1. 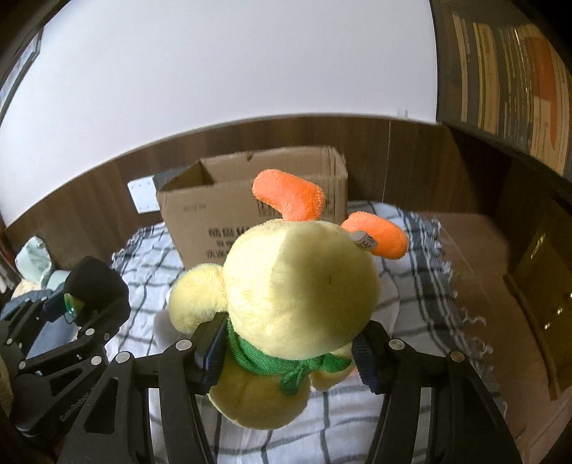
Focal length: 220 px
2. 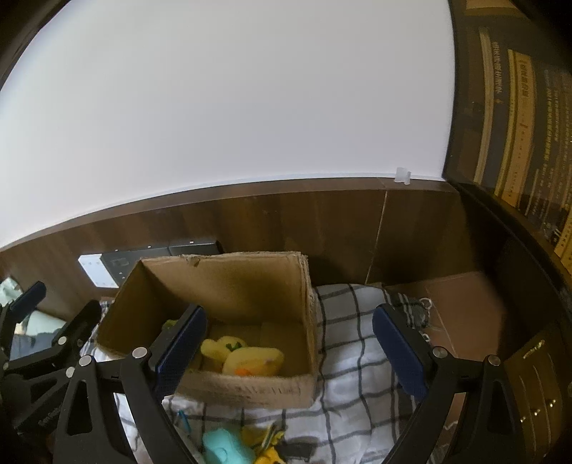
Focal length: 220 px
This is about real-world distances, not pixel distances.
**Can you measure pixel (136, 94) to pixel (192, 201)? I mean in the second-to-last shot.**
0.389m

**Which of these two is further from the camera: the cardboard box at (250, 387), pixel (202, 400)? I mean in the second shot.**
pixel (202, 400)

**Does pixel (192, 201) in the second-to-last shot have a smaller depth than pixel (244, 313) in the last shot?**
yes

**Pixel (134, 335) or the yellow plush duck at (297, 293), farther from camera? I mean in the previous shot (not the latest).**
pixel (134, 335)

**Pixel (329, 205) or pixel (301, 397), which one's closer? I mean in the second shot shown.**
pixel (301, 397)

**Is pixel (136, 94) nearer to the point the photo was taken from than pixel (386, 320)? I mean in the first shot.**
no

